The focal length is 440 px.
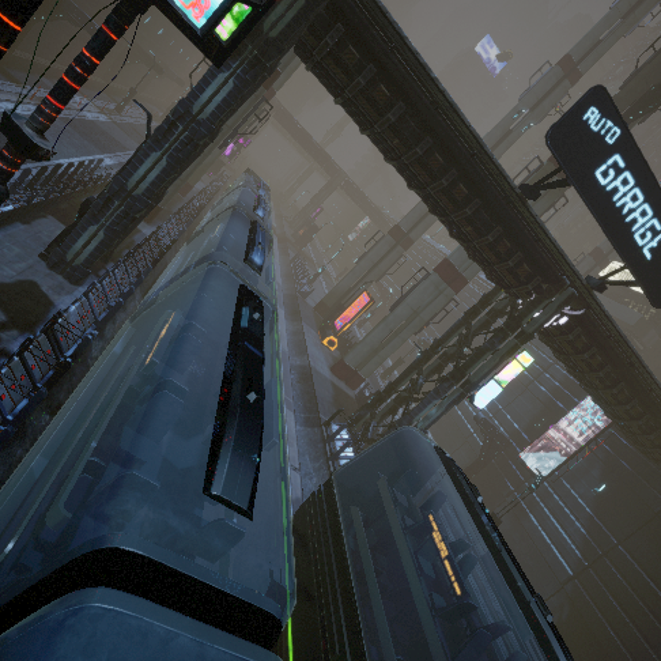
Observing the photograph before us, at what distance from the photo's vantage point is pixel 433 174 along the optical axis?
14.1 m

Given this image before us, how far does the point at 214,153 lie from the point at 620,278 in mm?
43059

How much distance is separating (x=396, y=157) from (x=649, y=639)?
22.9m

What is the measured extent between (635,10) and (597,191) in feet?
102

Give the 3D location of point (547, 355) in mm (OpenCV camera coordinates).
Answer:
(16529, 1871, 32221)

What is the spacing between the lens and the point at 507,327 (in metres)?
17.1

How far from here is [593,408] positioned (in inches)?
1056

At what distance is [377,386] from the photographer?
3466cm

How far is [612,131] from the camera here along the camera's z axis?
11.7 metres

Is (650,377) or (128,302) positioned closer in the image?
(128,302)

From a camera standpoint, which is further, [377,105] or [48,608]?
[377,105]

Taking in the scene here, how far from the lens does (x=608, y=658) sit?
761 inches

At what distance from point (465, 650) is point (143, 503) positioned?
20.8 ft

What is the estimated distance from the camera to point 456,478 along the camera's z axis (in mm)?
10692

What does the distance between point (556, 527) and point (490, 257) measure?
1761 centimetres

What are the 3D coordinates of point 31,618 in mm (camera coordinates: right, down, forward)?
(-2022, 1954, 3137)

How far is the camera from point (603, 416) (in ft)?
85.8

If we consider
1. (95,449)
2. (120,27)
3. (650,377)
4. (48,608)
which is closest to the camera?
(48,608)

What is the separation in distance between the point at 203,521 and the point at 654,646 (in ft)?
74.6

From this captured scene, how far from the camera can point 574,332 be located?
17015mm

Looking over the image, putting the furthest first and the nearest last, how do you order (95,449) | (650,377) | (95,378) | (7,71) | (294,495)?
(7,71) > (650,377) > (294,495) > (95,378) > (95,449)

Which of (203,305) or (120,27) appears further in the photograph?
(203,305)

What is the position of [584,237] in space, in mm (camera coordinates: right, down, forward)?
(40912, -15056, 67450)
